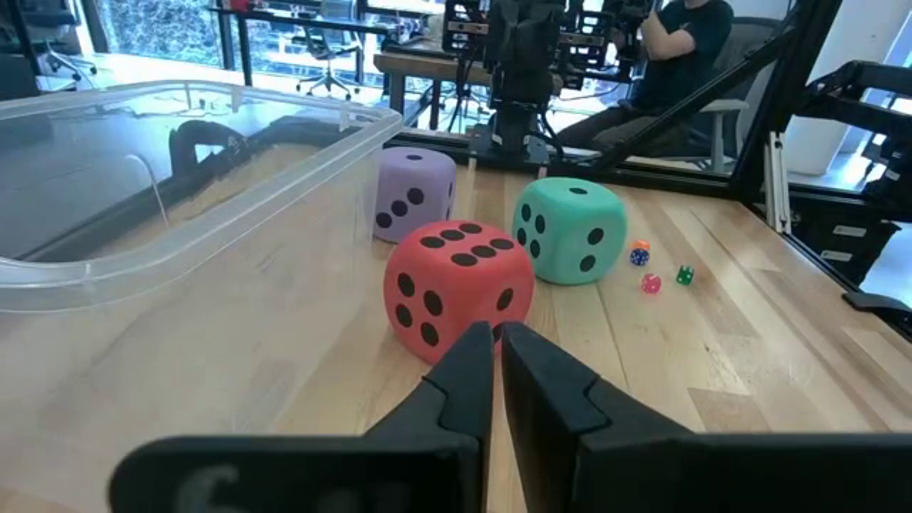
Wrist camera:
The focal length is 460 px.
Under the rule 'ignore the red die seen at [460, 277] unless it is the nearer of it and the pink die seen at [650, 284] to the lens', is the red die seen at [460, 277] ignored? no
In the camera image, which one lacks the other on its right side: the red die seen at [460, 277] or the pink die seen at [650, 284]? the pink die
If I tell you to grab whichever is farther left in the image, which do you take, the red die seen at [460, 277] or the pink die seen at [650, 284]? the red die
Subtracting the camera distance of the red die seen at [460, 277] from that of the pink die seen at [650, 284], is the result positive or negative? positive
